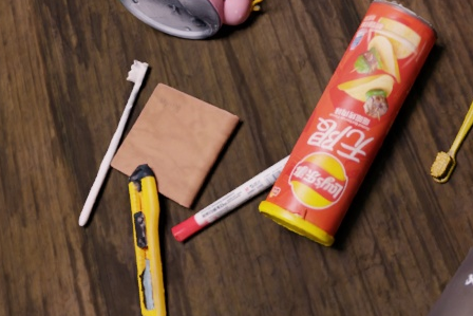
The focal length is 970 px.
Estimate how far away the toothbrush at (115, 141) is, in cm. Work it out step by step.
Edges: (142, 61), (85, 227)
Real span parallel to the image plane: about 17.9 cm
Span in pixels = sqrt((142 - 85)^2 + (227 - 61)^2) = 176 px
Distance from the camera = focal length * real span / span in pixels = 970 * 17.9 / 176 = 98.7 cm
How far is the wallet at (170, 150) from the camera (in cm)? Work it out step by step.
Edges: (211, 104), (161, 194)
Real span parallel to the image plane: about 10.2 cm
Span in pixels = sqrt((211 - 161)^2 + (194 - 104)^2) = 103 px
Distance from the camera = focal length * real span / span in pixels = 970 * 10.2 / 103 = 96.1 cm
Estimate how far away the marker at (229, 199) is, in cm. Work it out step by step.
Edges: (173, 237), (284, 167)
Real span parallel to the image plane: about 12.3 cm
Span in pixels = sqrt((284 - 173)^2 + (237 - 167)^2) = 131 px
Distance from the camera = focal length * real span / span in pixels = 970 * 12.3 / 131 = 91.1 cm
